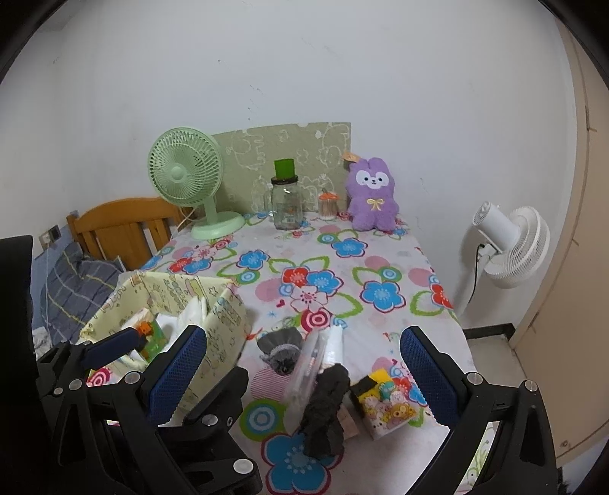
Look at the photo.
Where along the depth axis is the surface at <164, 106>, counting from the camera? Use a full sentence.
The camera sees the surface at <164, 106> at a depth of 57.8 cm.
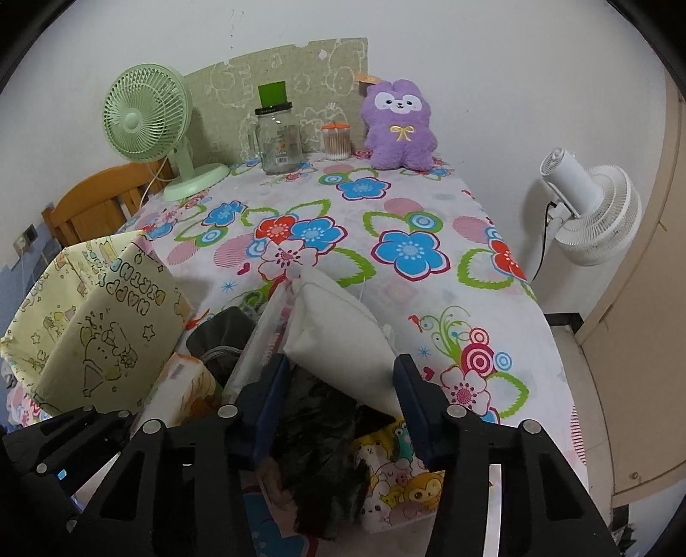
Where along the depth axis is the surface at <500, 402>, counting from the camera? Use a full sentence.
The camera sees the surface at <500, 402> at a depth of 14.8 cm.
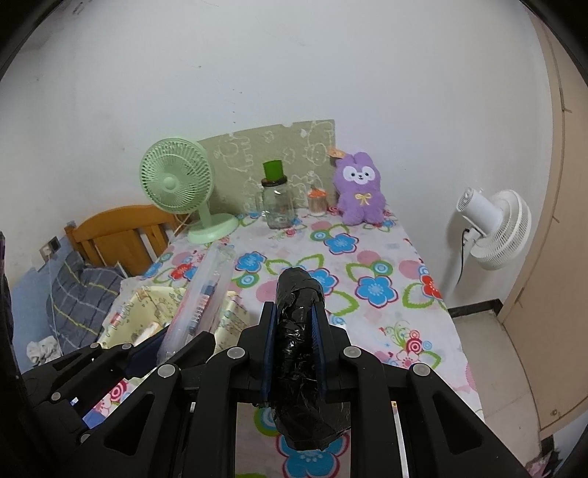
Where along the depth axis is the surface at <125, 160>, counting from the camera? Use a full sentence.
The camera sees the surface at <125, 160> at a depth of 67.2 cm.
